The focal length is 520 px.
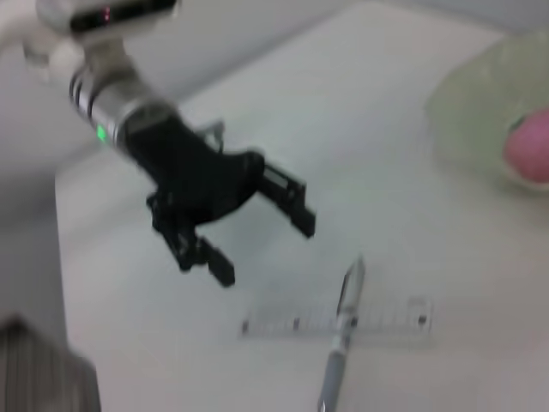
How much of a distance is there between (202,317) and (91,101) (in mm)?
205

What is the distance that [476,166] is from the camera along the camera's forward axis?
47.3 cm

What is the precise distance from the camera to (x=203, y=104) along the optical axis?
80.6 cm

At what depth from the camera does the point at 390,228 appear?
0.456 metres

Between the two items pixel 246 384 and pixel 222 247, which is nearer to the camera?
pixel 246 384

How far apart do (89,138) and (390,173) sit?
529 mm

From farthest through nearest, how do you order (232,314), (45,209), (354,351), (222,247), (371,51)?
1. (45,209)
2. (371,51)
3. (222,247)
4. (232,314)
5. (354,351)

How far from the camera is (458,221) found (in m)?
0.434

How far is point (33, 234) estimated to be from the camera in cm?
86.6

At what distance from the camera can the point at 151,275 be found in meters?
0.534

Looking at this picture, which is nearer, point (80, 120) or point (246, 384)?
point (246, 384)

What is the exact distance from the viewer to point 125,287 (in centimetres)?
53.5

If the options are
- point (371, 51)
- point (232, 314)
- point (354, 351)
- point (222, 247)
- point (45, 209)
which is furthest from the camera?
point (45, 209)

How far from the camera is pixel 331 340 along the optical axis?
1.290 ft

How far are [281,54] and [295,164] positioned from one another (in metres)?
0.317

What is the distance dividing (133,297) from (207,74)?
0.469 m

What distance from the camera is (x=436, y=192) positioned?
0.468 metres

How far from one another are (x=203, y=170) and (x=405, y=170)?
21.9 centimetres

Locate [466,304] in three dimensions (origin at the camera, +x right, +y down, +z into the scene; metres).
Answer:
(0.132, 0.069, 0.374)

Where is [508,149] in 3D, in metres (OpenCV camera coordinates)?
(0.180, -0.046, 0.415)

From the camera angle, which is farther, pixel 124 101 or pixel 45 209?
pixel 45 209

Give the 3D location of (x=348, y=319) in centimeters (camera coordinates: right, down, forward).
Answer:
(5.1, 8.4, 39.0)

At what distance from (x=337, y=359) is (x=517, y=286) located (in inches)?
5.39
